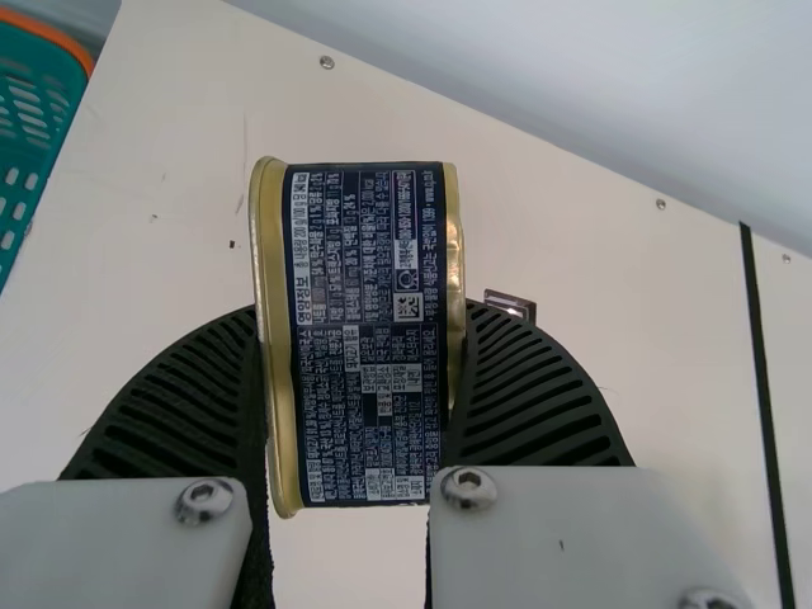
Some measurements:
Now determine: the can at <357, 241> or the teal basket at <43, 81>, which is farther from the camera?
Farther: the teal basket

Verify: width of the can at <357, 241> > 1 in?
Yes.

